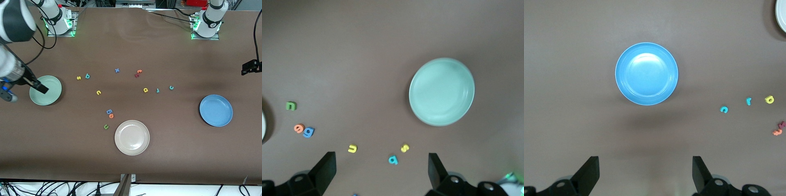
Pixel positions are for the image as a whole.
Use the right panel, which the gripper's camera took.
Along the gripper's pointing direction, the blue plate at pixel (x=647, y=73) lies ahead of the fingertips by thirty-six centimetres.
